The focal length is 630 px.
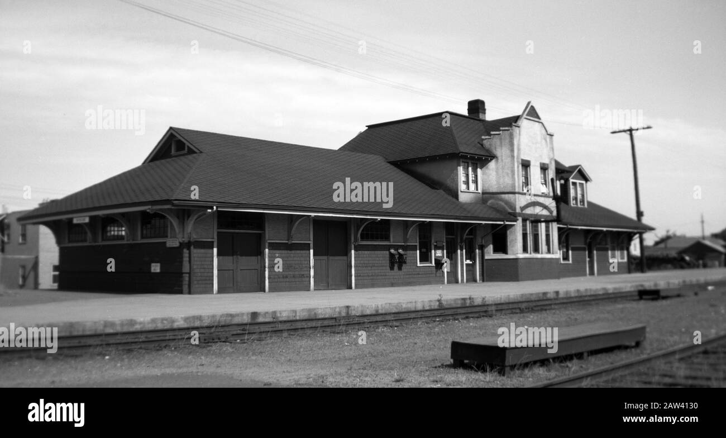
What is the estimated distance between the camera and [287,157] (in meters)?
27.3

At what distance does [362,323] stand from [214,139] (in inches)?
557

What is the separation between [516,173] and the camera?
104ft

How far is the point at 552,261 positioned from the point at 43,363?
95.4 feet

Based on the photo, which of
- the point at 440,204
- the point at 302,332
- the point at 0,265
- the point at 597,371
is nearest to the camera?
the point at 597,371

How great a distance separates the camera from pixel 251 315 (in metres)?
13.4

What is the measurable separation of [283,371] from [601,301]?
636 inches

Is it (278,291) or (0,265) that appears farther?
(0,265)

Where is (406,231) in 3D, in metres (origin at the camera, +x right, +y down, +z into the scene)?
(1.84, 0.53, 26.89)

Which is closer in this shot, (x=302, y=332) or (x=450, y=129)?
(x=302, y=332)

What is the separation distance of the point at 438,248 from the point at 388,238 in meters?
3.38

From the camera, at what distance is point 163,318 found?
1211 cm

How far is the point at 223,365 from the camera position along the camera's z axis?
31.6ft

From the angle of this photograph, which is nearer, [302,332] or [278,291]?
[302,332]

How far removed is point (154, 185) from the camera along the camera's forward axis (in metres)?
21.5

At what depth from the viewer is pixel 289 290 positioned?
2239 centimetres

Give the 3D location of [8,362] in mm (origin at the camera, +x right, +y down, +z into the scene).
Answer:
(-4801, 1938, 8547)

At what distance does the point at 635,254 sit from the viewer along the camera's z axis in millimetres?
58812

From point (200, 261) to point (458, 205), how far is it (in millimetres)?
13683

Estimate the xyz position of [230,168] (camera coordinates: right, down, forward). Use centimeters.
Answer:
(-488, -186, 2325)

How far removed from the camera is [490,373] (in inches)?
363

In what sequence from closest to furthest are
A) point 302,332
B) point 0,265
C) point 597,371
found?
1. point 597,371
2. point 302,332
3. point 0,265

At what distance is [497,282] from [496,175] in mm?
5631
